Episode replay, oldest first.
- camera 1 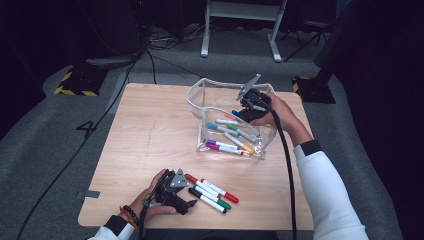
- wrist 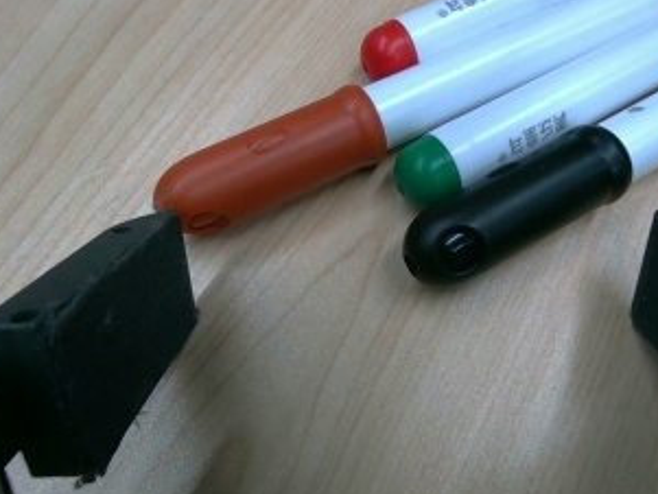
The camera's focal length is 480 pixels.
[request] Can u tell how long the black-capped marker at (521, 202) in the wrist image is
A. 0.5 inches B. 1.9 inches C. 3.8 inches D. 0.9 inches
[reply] B.
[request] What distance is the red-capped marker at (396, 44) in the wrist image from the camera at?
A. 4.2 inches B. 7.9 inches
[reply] A.
